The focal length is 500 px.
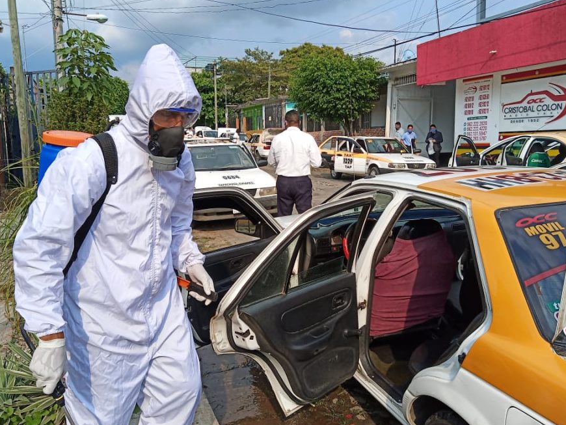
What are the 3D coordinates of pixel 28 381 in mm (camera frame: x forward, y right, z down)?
(2910, -1523, 1011)

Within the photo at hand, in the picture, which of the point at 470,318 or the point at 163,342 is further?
the point at 470,318

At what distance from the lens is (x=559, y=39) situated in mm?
13687

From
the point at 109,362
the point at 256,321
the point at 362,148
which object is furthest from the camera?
the point at 362,148

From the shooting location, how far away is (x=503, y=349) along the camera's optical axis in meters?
1.86

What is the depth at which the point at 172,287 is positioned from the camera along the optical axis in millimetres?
2205

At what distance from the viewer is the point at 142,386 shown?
2.17 metres

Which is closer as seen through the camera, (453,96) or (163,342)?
(163,342)

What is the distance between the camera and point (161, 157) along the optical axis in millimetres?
1936

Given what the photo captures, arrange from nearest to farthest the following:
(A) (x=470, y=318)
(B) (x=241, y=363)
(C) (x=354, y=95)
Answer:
(A) (x=470, y=318) < (B) (x=241, y=363) < (C) (x=354, y=95)

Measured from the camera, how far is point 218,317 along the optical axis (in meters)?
2.59

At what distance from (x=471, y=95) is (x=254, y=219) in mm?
15908

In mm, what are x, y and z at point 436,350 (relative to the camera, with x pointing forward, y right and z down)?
(2806, 860, 772)

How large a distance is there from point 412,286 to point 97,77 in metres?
4.10

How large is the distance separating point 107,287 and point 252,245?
1821mm

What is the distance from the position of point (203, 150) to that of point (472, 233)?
26.4 feet

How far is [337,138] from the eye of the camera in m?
16.8

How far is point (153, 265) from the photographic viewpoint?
2043 millimetres

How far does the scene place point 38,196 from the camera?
70.2 inches

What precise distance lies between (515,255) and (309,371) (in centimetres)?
119

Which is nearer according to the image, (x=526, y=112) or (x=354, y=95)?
(x=526, y=112)

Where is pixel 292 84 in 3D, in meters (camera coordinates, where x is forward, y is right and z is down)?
(25.16, 0.47, -6.45)

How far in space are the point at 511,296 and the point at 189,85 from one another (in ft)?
4.90
